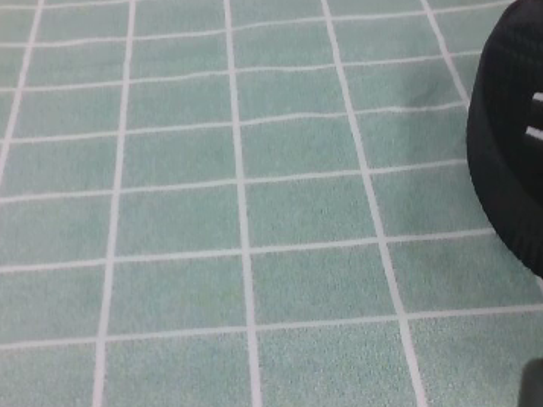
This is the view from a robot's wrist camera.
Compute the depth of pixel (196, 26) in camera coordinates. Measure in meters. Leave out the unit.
0.444
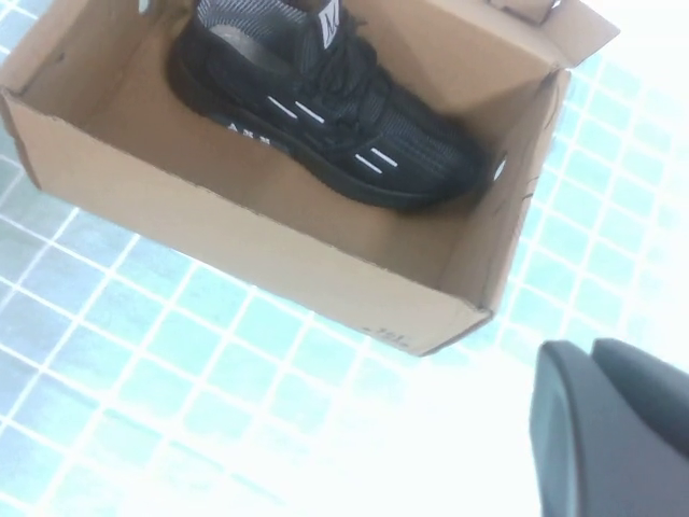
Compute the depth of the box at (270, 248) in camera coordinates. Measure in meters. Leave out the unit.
0.417
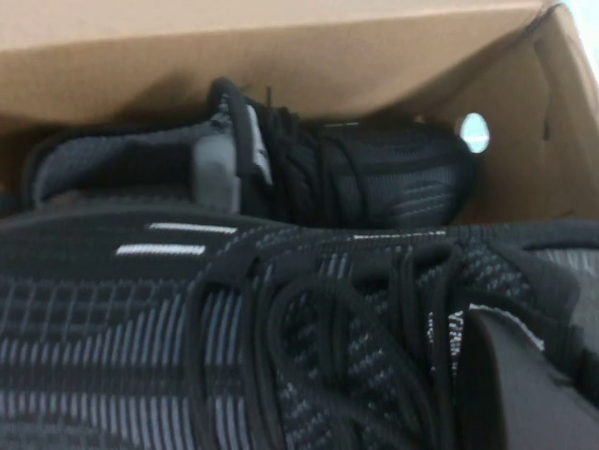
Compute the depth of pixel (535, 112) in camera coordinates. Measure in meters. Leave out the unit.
0.281
